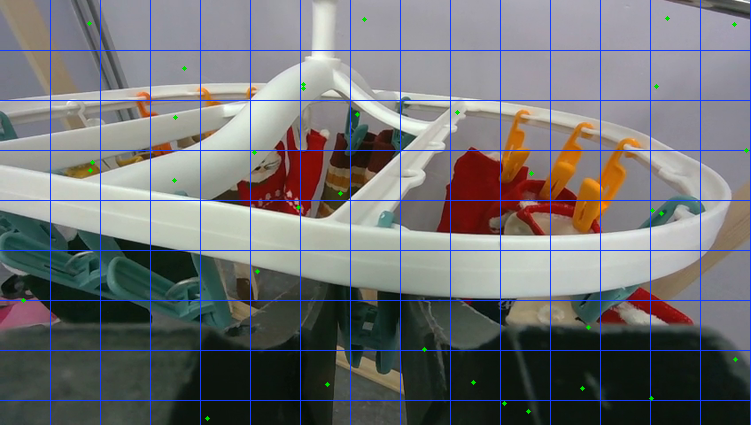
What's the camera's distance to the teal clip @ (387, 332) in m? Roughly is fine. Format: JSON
{"value_m": 0.12}
